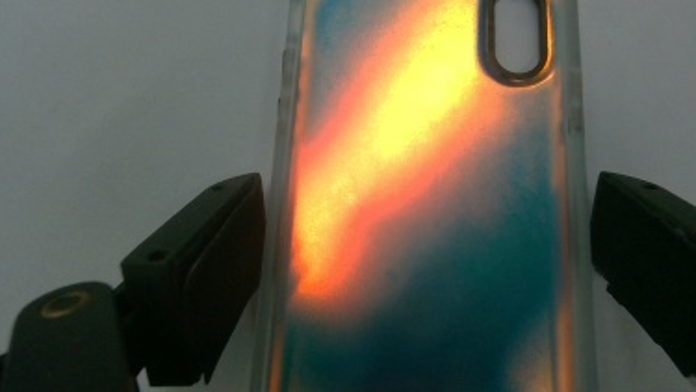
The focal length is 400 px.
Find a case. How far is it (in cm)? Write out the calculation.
Position in the image: (431, 177)
Endpoints: (273, 169), (585, 169)
Span in pixels = 585 − 273 = 312 px
Physical span ≈ 7.1 cm
Depth = focal length × physical span ÷ span in pixels = 400 × 7.1 ÷ 312 = 9.1 cm
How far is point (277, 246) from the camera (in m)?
0.091
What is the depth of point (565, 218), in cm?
8.8
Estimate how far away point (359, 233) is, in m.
0.091
